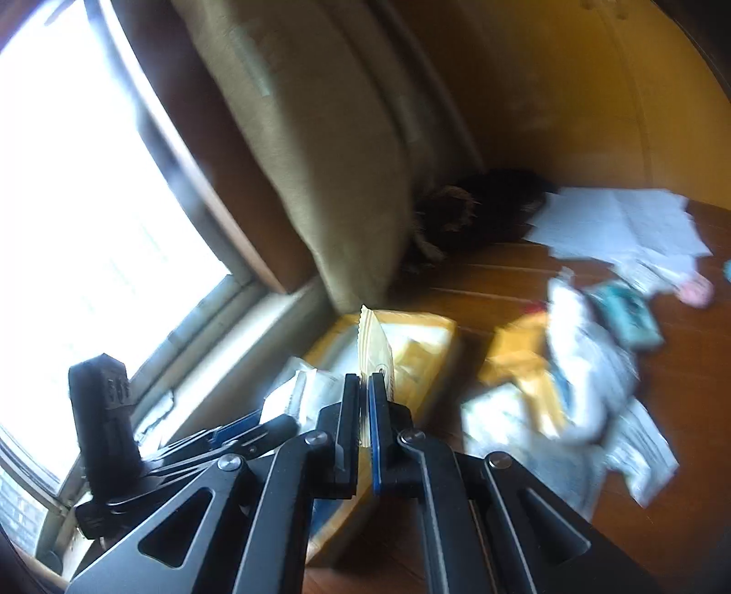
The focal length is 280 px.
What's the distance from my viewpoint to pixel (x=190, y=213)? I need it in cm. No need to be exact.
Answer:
About 39 cm.
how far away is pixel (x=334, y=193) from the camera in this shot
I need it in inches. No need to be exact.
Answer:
That's 13 in.
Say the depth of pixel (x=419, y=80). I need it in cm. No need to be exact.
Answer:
Approximately 44 cm.
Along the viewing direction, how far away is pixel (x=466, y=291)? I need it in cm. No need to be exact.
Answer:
It's 38 cm away.
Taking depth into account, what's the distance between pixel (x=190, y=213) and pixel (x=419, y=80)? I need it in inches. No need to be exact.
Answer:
Somewhere around 21 in.
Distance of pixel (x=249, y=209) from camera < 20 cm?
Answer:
no
